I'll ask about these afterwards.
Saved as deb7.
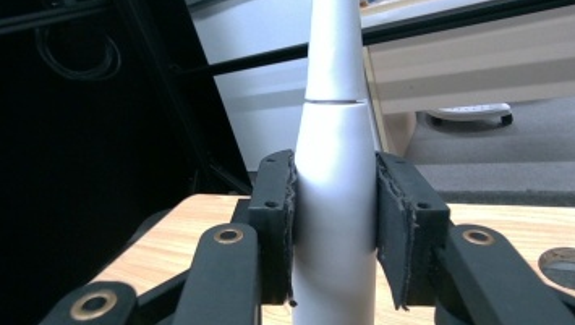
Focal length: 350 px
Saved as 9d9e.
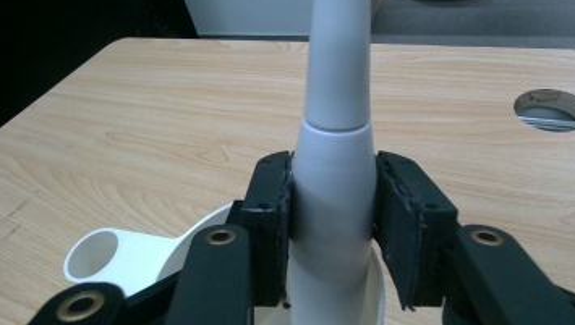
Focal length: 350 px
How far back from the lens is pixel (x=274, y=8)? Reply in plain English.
The range from the camera to pixel (x=274, y=8) is 141 cm.
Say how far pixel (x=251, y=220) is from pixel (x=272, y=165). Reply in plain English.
As the crow flies, pixel (x=251, y=220) to pixel (x=272, y=165) is 2 cm.
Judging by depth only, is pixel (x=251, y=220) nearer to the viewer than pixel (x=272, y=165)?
Yes.
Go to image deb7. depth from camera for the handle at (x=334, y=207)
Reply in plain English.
The distance between the lens and the handle at (x=334, y=207) is 9 cm.
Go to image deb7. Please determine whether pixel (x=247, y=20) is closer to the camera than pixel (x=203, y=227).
No.
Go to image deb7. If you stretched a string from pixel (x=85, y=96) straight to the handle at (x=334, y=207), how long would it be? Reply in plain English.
Going straight from pixel (x=85, y=96) to the handle at (x=334, y=207) covers 146 cm.
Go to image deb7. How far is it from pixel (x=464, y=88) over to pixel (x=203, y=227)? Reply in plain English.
Pixel (x=464, y=88) and pixel (x=203, y=227) sit about 105 cm from each other.
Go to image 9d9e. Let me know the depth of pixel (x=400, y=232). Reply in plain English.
Pixel (x=400, y=232) appears at a camera distance of 8 cm.
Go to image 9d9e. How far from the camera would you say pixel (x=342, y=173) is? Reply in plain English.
The range from the camera to pixel (x=342, y=173) is 9 cm.
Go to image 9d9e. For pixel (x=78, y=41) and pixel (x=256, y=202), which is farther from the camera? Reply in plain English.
Between pixel (x=78, y=41) and pixel (x=256, y=202), the greater distance from the camera belongs to pixel (x=78, y=41).
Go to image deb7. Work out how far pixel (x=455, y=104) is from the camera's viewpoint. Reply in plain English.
From the lens, pixel (x=455, y=104) is about 123 cm away.
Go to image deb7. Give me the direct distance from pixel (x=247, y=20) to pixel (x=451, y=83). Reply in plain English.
The 3D distance between pixel (x=247, y=20) and pixel (x=451, y=83) comes to 87 cm.
